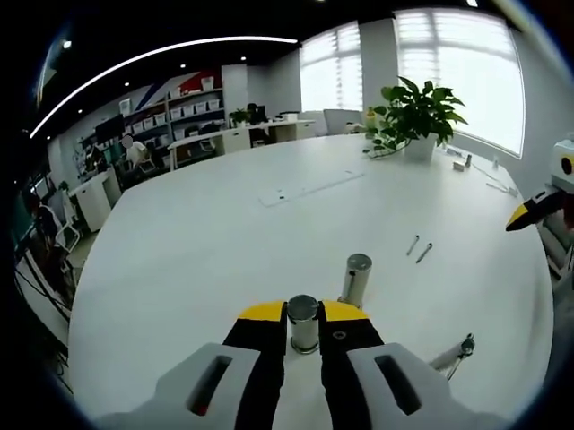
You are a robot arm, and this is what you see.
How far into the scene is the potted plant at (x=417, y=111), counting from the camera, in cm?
around 55 centimetres
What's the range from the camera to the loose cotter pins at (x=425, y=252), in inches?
around 9 inches
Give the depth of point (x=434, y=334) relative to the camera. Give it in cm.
around 12 centimetres
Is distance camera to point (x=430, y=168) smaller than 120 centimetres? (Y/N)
Y
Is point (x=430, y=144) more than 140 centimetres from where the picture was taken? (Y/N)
N
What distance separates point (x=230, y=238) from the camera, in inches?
around 11 inches
